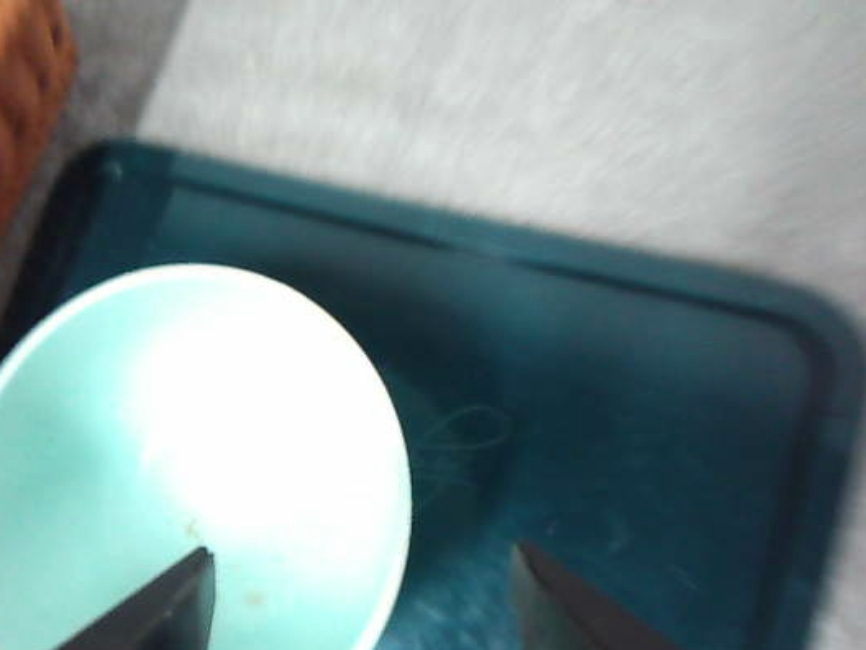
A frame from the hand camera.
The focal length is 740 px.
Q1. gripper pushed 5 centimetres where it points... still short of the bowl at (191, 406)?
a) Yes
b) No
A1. a) Yes

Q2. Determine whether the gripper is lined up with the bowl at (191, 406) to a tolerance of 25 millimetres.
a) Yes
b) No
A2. b) No

